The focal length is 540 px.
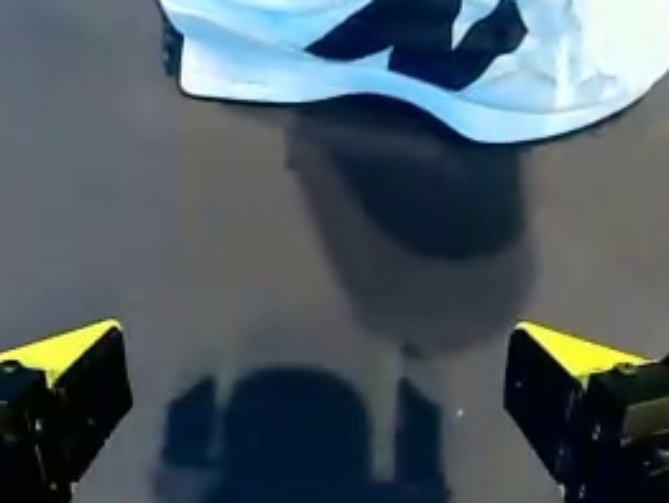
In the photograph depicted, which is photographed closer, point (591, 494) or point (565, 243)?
point (591, 494)

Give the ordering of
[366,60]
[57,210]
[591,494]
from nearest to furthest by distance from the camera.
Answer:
[591,494]
[366,60]
[57,210]

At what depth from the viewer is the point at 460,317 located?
258 millimetres

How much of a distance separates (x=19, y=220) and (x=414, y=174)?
215 millimetres

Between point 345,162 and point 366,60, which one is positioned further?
point 345,162

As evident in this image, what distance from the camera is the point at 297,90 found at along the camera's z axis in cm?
26.4

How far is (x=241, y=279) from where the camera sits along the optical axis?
0.847 feet

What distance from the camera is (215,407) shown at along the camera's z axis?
9.67 inches

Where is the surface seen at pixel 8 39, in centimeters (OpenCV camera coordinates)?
(-21.1, -12.6, 27.9)

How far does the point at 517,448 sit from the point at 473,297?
0.266 feet

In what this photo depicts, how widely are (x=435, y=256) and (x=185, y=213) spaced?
0.415ft

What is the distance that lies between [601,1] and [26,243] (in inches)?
12.89

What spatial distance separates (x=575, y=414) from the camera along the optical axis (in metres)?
0.08

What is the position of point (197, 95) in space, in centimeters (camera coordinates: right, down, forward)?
(-7.4, -8.3, 27.5)

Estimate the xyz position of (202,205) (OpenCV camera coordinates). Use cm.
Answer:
(-6.6, -2.2, 26.4)

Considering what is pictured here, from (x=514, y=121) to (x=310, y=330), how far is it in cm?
14.5

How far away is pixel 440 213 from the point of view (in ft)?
0.88

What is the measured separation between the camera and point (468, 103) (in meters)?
0.25

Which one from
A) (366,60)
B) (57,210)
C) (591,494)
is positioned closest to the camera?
(591,494)

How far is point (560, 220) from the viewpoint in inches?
10.55

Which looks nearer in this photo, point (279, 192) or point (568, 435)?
point (568, 435)

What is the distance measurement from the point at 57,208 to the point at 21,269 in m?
0.04

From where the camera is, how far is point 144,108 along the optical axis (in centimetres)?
27.3
